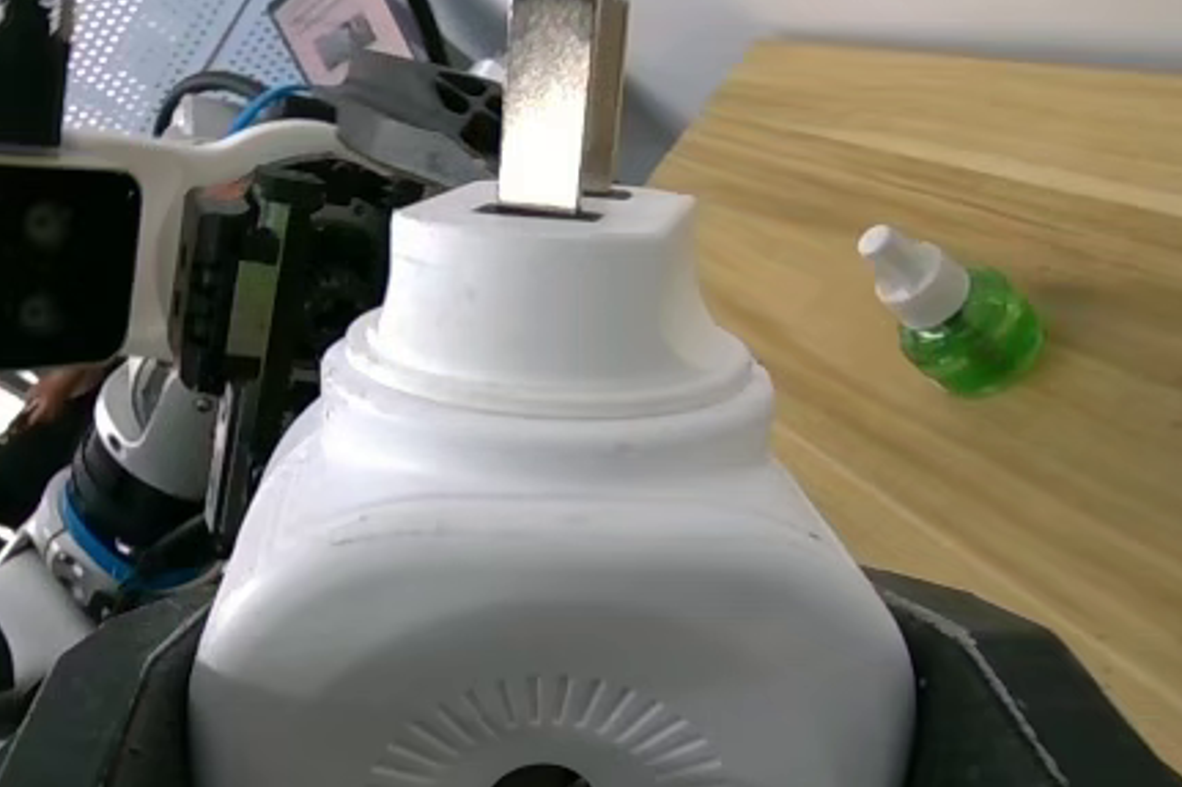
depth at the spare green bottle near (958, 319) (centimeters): 38.7
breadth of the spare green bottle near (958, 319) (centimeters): 3.8
